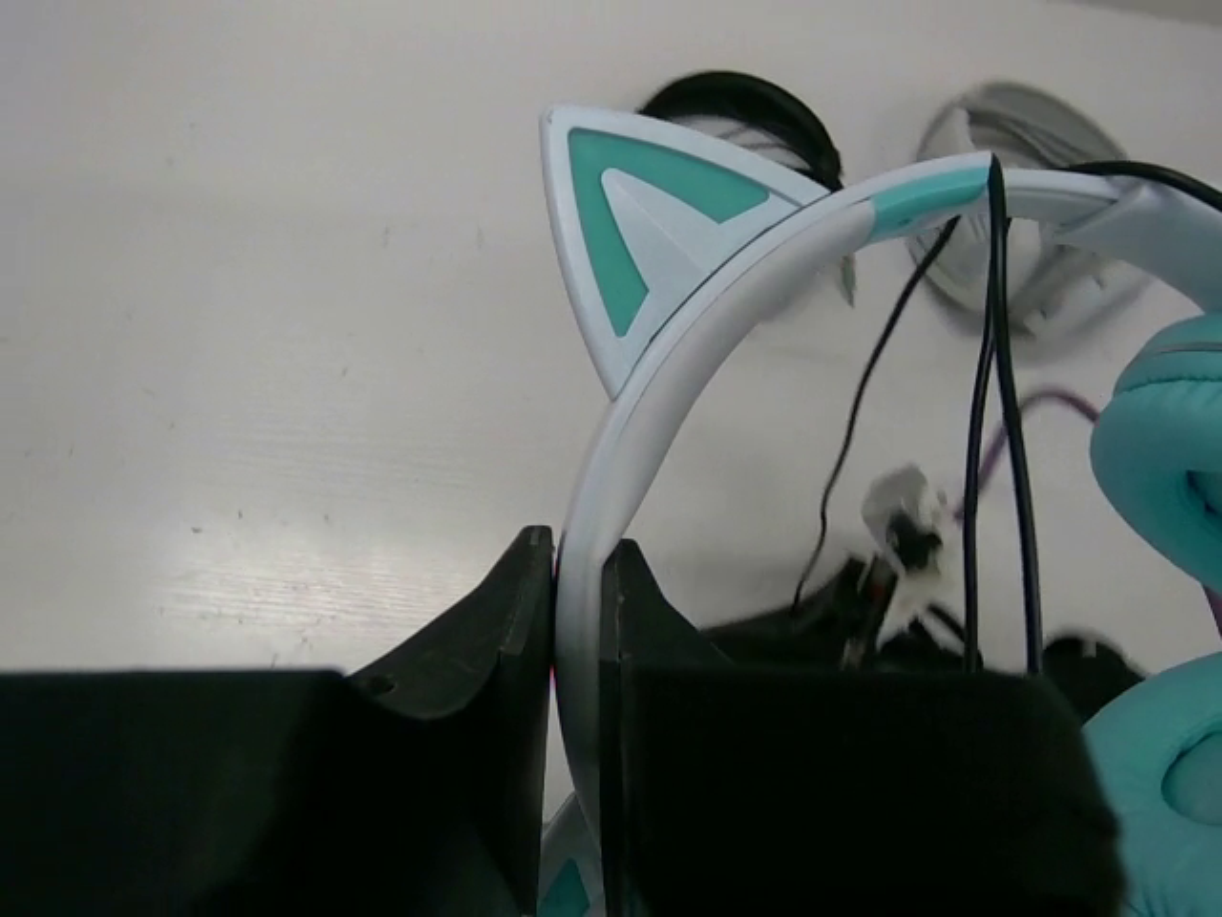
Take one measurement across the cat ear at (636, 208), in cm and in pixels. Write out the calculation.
Actual size: about 3.9 cm
Endpoints: (547, 115), (704, 278)
Size in pixels = sqrt((704 - 547)^2 + (278 - 115)^2) = 226 px
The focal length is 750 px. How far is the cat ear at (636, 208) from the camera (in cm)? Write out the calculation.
Distance from the camera = focal length * actual size / size in pixels = 750 * 3.9 / 226 = 12.9 cm
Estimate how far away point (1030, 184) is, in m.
0.14
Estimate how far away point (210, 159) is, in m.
0.51
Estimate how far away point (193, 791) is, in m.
0.03
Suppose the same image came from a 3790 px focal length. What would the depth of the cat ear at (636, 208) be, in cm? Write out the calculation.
Distance from the camera = focal length * actual size / size in pixels = 3790 * 3.9 / 226 = 65.4 cm
